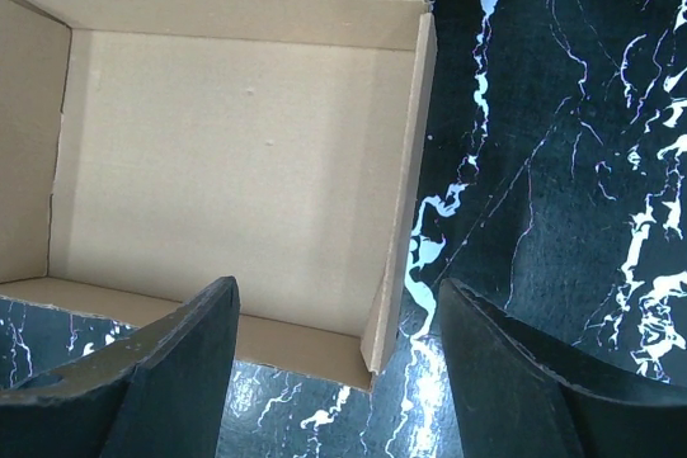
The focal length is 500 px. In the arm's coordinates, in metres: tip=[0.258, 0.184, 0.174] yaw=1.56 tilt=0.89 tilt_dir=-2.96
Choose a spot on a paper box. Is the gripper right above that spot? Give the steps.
Paper box: pixel (206, 84)
Where the gripper would land: (387, 261)
Offset right in the image ~ -0.127 m
Offset up in the image ~ 0.112 m
Image right, in the arm's axes = (cos(yaw), sin(yaw)) = (cos(1.56), sin(1.56)) = (0.011, 1.000)
Image up, in the arm's axes = (-sin(yaw), cos(yaw)) = (-1.000, 0.011)
Move = offset right * image right + offset up * image up = -0.127 * (0.011, 1.000) + 0.112 * (-1.000, 0.011) = (-0.113, -0.126) m
Target = tip + move = (0.258, 0.184) + (-0.113, -0.126) = (0.145, 0.058) m
Length of the move = sqrt((-0.113)**2 + (-0.126)**2) = 0.169 m
Lined up (within 0.02 m)? 0.169 >= 0.02, so no
